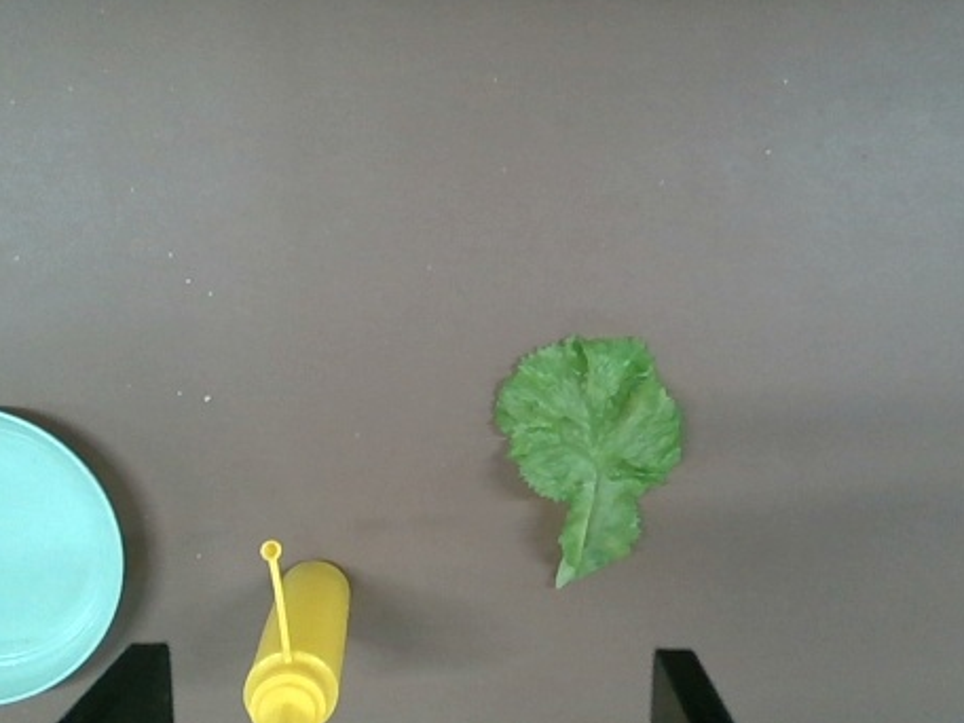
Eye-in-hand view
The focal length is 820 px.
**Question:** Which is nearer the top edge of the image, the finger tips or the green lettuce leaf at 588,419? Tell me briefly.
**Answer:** The green lettuce leaf at 588,419 is nearer the top of the image than the finger tips.

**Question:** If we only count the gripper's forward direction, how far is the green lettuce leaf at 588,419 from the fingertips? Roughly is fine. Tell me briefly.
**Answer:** It's 0.38 m.

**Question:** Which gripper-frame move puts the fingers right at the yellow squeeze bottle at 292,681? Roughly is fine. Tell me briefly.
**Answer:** I'd say 0.08 m left, 0.12 m down and 0.23 m forward.

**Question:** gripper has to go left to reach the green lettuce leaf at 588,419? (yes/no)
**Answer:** No

